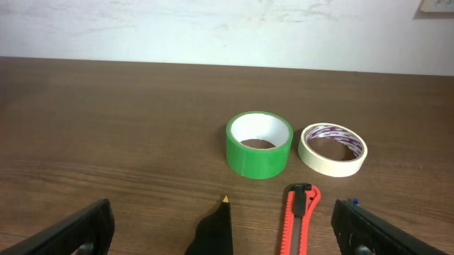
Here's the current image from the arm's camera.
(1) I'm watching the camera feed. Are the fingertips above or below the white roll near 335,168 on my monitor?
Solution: below
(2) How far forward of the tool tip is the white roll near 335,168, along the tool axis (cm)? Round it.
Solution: 18 centimetres
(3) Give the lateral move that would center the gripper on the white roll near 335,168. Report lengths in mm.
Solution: right 144 millimetres
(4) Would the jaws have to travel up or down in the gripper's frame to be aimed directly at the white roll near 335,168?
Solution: down
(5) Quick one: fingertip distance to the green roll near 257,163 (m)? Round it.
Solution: 0.20 metres
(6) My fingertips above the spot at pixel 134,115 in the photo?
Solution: no
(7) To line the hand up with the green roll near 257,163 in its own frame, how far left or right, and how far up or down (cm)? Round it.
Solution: right 4 centimetres; down 9 centimetres
